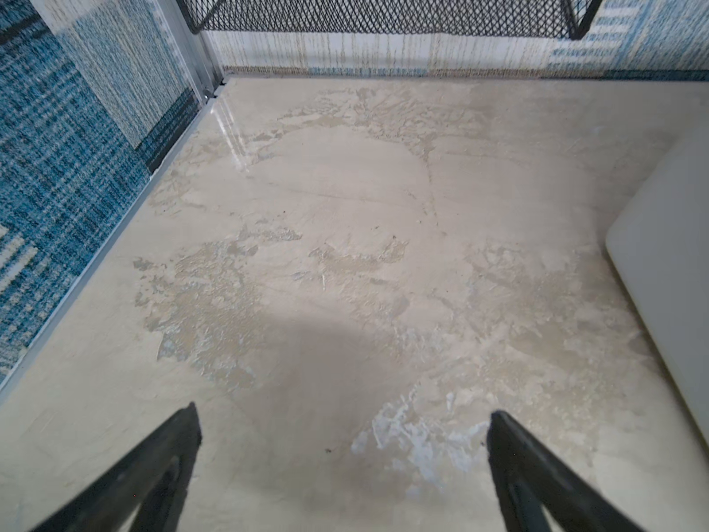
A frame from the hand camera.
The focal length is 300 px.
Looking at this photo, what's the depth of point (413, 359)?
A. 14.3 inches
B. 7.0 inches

B. 7.0 inches

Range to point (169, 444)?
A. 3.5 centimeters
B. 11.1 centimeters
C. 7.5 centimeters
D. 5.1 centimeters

C. 7.5 centimeters

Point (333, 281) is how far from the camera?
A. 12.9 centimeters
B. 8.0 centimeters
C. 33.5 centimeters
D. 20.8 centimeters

D. 20.8 centimeters

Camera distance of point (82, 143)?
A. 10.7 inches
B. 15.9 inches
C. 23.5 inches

A. 10.7 inches

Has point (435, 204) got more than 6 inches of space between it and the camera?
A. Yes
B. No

A. Yes

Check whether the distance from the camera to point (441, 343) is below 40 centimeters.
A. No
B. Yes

B. Yes

